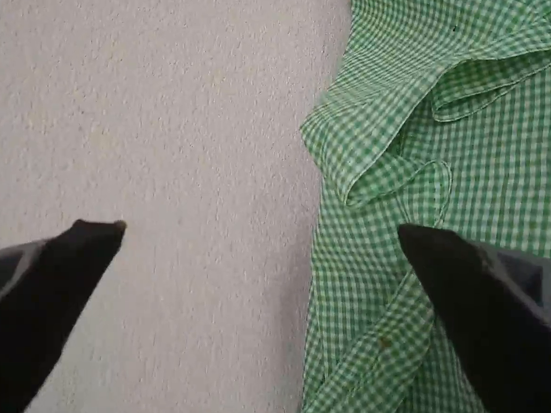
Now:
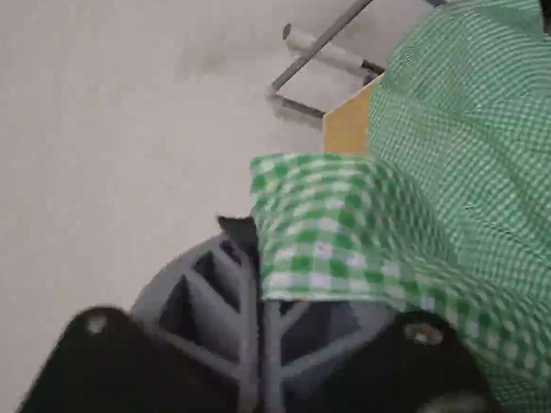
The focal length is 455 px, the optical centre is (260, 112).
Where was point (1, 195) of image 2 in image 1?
out of view
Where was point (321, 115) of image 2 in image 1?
out of view
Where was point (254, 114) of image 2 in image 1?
out of view
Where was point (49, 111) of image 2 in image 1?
out of view
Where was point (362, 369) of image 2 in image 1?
on the gripper
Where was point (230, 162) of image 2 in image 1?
out of view
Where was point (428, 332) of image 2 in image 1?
on the gripper
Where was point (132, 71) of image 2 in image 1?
out of view
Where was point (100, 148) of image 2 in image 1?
out of view
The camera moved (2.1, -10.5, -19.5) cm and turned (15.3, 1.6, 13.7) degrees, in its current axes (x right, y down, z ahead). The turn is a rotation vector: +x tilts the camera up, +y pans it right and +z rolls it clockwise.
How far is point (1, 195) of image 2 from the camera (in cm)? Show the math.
Match in image 1: out of view, so can't triangulate
Estimated depth ~ 46.7 cm
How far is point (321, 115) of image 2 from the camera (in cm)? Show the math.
Match in image 1: out of view, so can't triangulate
Estimated depth ~ 73.4 cm
